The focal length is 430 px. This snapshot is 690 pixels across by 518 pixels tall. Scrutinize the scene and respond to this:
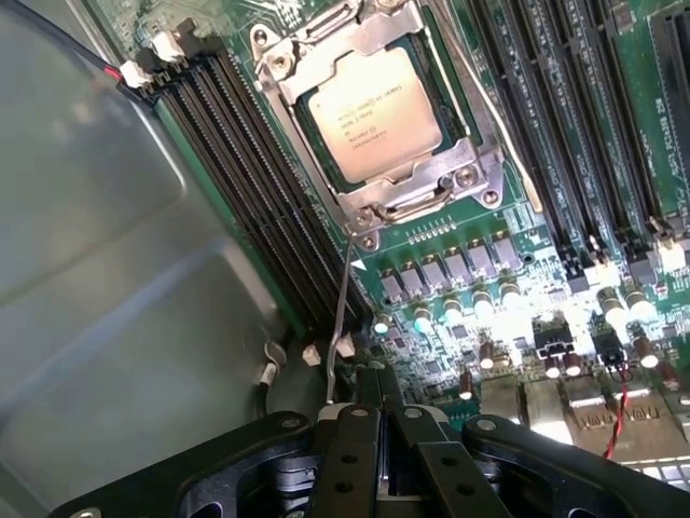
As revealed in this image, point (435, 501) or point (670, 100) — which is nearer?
point (435, 501)

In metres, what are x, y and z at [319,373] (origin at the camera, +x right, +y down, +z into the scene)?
(-0.014, 0.063, 0.245)

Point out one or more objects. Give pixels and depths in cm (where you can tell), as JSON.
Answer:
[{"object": "thin wire lever", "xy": [340, 325]}, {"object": "cpu", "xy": [372, 113], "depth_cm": 16.1}]

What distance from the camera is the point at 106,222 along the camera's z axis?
0.16 m

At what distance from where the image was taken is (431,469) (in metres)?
0.08

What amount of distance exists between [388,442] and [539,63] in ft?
0.43

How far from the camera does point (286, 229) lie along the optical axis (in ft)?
0.66

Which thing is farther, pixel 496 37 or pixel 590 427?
pixel 590 427

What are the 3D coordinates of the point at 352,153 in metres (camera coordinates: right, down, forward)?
(0.003, -0.044, 0.170)

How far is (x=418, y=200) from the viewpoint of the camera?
17.4 cm

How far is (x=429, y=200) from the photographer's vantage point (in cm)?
17.5

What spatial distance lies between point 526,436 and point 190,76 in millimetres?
179

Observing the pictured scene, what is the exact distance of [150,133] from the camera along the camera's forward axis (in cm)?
19.1

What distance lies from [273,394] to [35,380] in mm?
106

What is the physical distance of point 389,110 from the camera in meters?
0.16

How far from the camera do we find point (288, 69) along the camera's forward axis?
0.16 metres

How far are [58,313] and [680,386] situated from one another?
24.2 centimetres
